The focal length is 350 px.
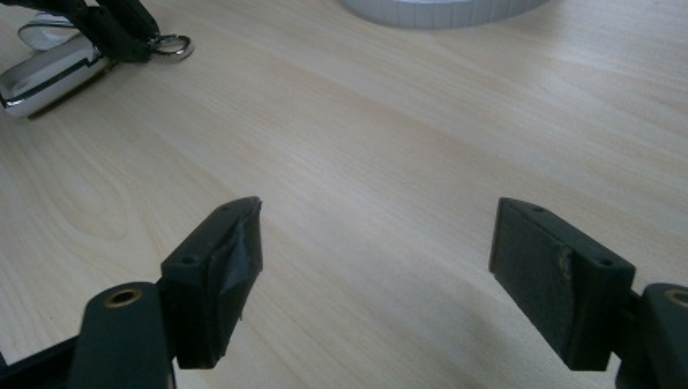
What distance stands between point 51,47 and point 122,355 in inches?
10.71

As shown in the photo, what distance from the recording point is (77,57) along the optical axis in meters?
0.219

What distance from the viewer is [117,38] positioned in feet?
0.710

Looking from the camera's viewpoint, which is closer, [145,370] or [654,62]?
[145,370]

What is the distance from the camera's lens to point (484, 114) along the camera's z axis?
0.546 ft

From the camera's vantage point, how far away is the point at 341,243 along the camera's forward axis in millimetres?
145

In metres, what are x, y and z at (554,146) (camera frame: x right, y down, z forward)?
(0.091, -0.021, 0.152)

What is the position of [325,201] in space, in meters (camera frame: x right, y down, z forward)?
(-0.008, 0.003, 0.156)

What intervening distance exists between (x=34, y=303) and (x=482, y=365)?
18.6 cm

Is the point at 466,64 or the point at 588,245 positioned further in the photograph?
the point at 466,64

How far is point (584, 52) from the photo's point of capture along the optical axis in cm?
17.5

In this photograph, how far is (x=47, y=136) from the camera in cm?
21.0

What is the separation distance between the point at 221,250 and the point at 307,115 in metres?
0.125

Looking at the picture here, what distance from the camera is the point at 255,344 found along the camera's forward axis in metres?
0.130

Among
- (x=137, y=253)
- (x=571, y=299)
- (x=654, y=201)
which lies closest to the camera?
(x=571, y=299)

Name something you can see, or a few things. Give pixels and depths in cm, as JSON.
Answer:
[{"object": "counter", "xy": [390, 122], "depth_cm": 17.3}]

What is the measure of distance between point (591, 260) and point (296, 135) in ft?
0.457

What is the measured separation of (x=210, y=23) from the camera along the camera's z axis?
0.243 m
